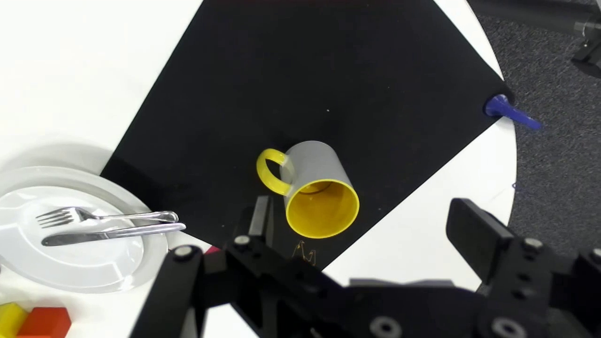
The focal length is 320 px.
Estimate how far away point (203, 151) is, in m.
0.410
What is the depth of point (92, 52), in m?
0.337
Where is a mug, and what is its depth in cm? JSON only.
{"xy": [307, 200], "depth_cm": 42.8}
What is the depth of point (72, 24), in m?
0.322
